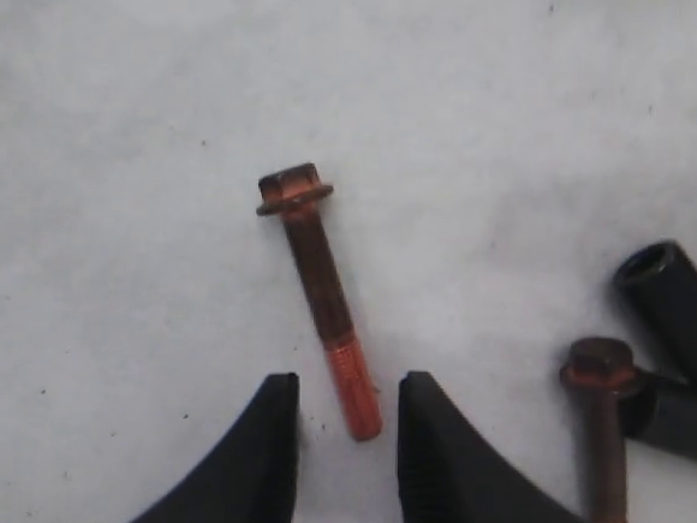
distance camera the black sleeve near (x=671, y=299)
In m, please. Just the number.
0.158
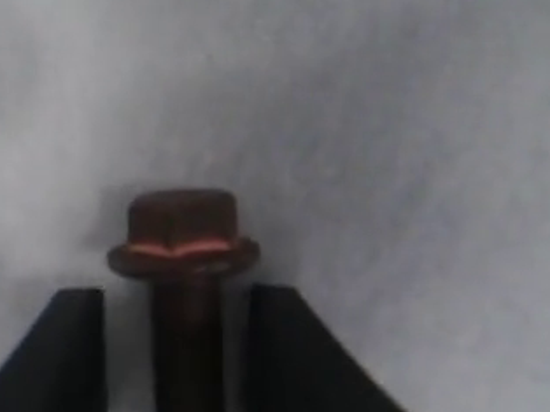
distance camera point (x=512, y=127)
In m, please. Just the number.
0.119
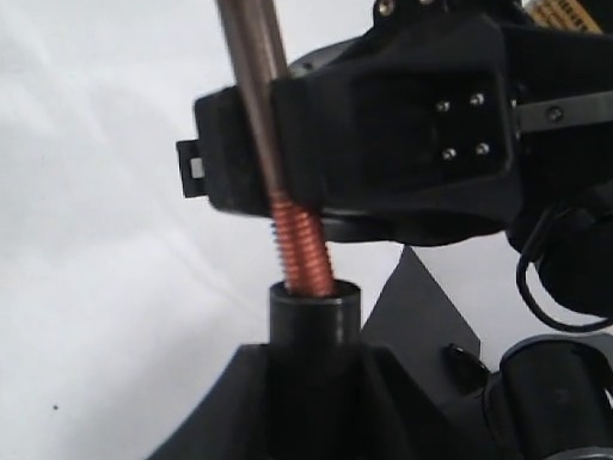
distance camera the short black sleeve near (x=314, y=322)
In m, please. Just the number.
0.102
